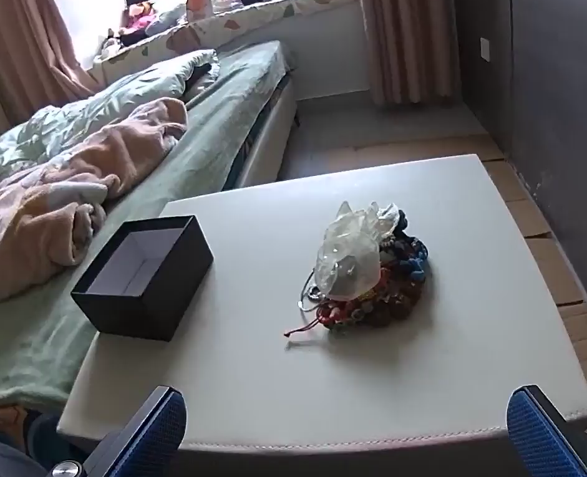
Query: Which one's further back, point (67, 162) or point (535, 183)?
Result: Point (535, 183)
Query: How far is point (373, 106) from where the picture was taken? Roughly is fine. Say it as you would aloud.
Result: One hundred ninety-one centimetres
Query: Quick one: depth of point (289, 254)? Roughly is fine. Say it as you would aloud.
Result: Forty centimetres
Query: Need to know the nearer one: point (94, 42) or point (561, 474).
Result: Point (561, 474)
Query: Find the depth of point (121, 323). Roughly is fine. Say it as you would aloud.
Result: Thirty-five centimetres
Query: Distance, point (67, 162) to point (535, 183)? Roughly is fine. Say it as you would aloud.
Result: One hundred twenty-four centimetres
